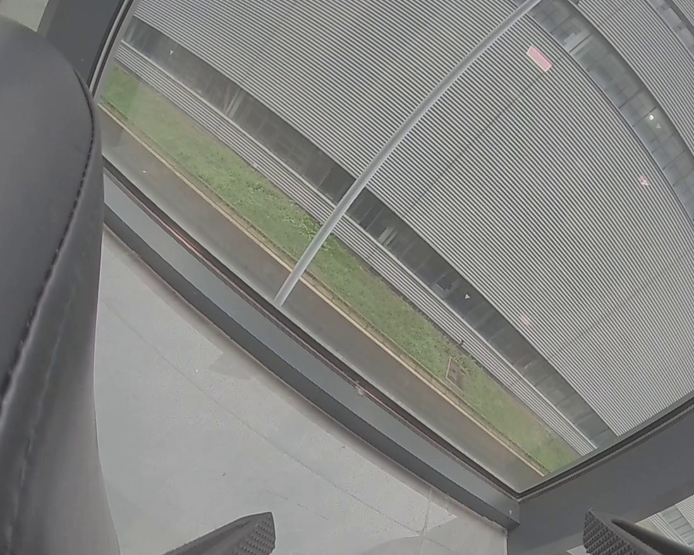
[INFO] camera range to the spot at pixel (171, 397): 18.6in.
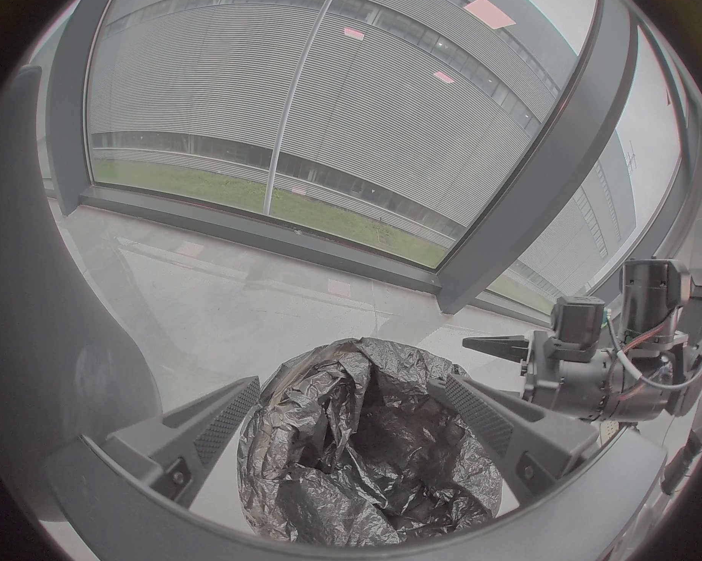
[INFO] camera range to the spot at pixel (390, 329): 20.3in.
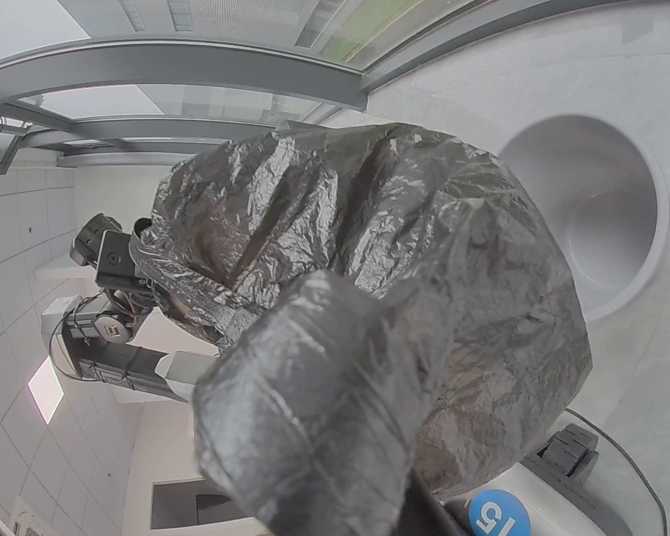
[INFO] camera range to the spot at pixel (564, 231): 15.1in.
